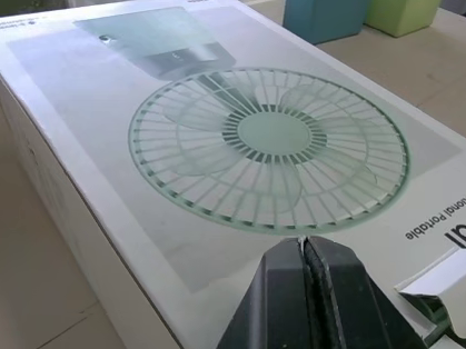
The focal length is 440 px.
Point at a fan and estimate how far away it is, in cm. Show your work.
Location: (278, 151)
Endpoints: (129, 132), (408, 167)
Size in the image = sqrt((408 - 129)^2 + (167 - 132)^2) = 281 px
Actual size ≈ 11.2 cm
Depth = focal length * actual size / size in the image = 440 * 11.2 / 281 = 17.5 cm
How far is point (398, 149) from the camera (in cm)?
18.5
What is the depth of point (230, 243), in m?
0.136
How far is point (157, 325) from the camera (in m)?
0.125
